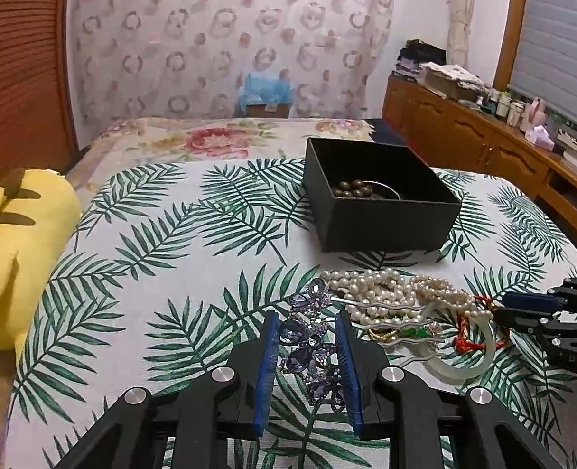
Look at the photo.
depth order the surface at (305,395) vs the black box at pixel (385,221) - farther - The black box at pixel (385,221).
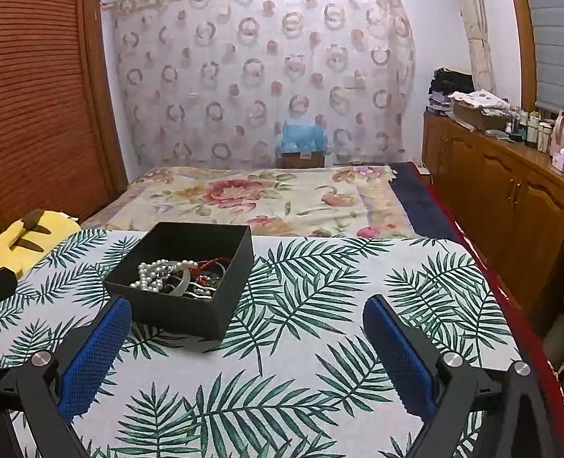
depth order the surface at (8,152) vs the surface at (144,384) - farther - The surface at (8,152).
